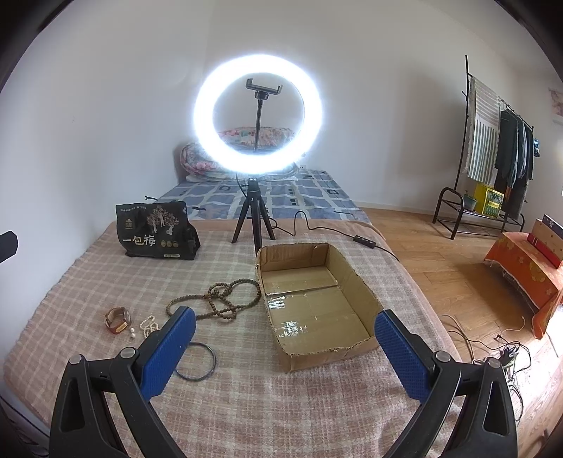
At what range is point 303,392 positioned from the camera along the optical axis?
0.249 metres

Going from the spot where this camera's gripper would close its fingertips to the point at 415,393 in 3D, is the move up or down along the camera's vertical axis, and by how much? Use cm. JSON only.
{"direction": "down", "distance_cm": 1.9}

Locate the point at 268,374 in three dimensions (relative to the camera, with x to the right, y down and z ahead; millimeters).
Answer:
(-21, 188, 274)

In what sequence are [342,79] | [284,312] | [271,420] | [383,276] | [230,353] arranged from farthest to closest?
[342,79] > [383,276] > [284,312] > [230,353] > [271,420]

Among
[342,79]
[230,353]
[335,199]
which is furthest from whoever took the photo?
[342,79]

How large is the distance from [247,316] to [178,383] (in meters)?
0.172

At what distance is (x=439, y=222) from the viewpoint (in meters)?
1.653

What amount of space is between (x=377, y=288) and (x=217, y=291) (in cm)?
33.9

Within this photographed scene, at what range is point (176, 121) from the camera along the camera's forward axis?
3.496ft

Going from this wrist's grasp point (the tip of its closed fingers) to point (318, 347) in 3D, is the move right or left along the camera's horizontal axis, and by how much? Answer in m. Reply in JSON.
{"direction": "right", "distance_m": 0.055}

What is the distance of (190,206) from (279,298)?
0.653 m

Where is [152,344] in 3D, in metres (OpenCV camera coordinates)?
(-0.053, 0.040, 0.069)

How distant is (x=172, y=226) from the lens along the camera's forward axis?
480mm

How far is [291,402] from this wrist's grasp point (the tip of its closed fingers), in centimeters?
20.6

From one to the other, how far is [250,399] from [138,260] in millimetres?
463

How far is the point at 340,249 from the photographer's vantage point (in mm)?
583

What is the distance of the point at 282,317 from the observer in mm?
365

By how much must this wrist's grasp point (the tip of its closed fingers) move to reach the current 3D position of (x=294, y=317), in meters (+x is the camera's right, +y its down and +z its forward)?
(0.020, 0.093, 0.237)

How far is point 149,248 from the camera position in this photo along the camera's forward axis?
49.8 cm

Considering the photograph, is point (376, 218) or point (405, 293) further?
point (376, 218)

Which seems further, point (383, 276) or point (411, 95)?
point (411, 95)

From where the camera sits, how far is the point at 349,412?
217mm

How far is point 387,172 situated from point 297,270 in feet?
5.572

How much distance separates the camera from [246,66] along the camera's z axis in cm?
30.4

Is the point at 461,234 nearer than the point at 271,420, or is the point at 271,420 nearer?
the point at 271,420

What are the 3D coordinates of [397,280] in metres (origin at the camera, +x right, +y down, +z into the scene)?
(0.276, 0.087, 0.463)

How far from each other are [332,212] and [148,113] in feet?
3.281
